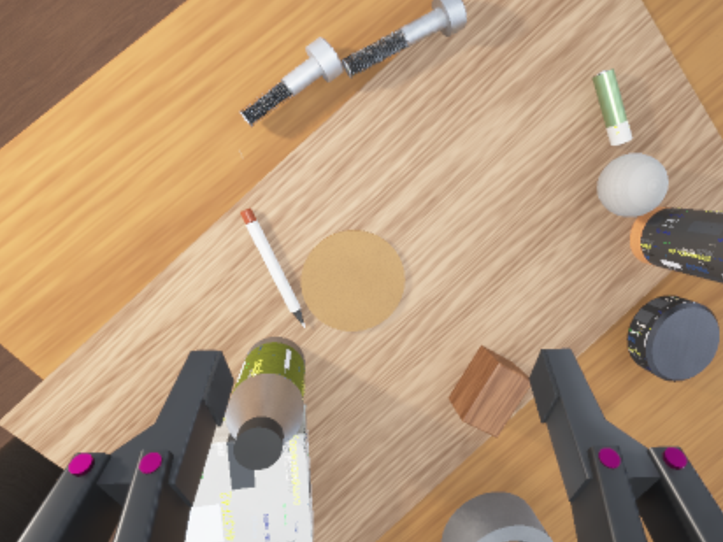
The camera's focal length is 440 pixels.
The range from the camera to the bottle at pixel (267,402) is 30.4 centimeters.
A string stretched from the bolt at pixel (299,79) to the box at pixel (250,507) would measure 35.4 centimeters.
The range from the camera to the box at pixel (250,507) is 38.2 centimeters.
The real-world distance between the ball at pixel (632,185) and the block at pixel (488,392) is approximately 21.8 centimeters.
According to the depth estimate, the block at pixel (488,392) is 38.8 centimeters from the camera.
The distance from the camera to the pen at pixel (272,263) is 38.1 centimeters.
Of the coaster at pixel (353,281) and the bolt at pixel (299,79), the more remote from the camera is the coaster.
